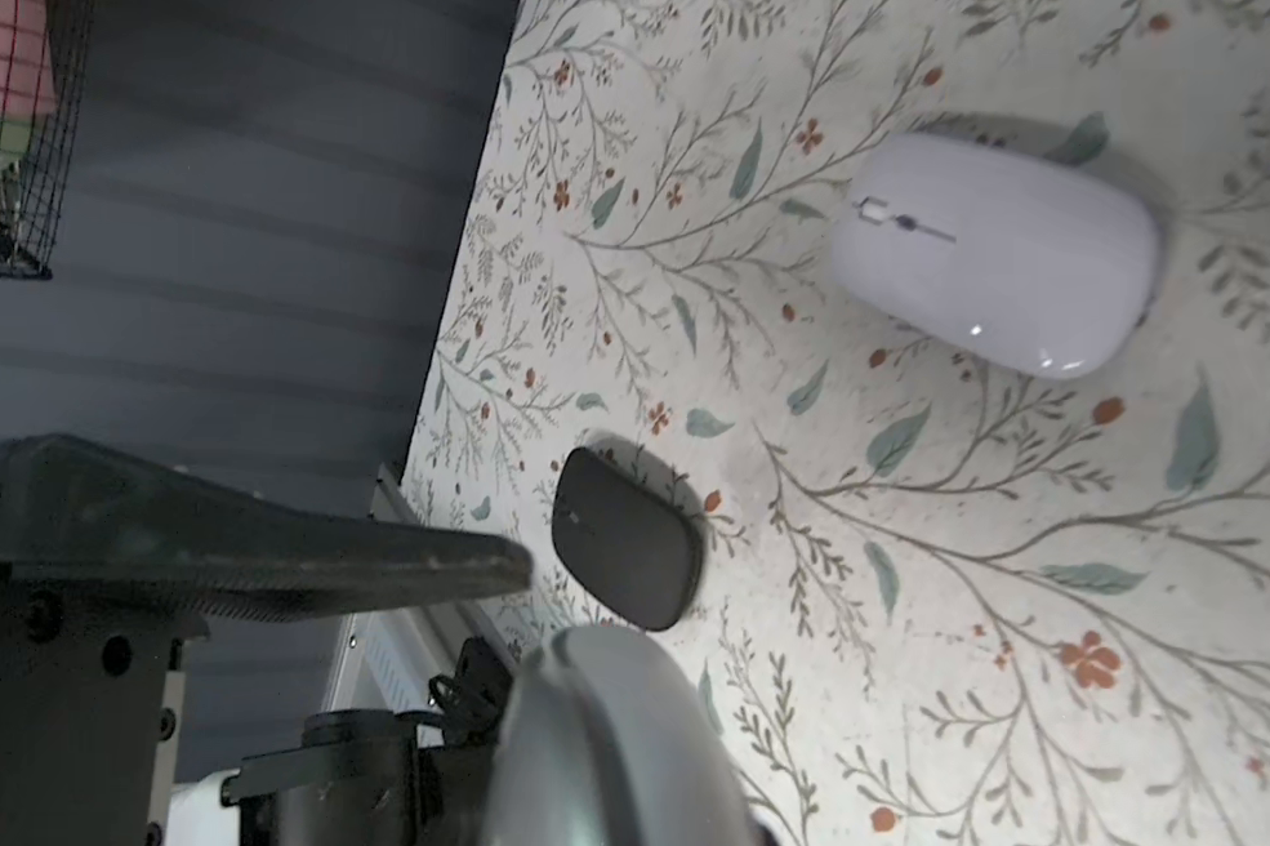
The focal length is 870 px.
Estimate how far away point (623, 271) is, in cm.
45.7
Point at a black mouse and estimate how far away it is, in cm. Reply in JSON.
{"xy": [624, 542], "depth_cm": 39.7}
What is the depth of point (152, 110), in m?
0.544
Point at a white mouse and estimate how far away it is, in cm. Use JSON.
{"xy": [994, 246], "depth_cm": 26.0}
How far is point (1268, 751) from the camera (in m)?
0.211
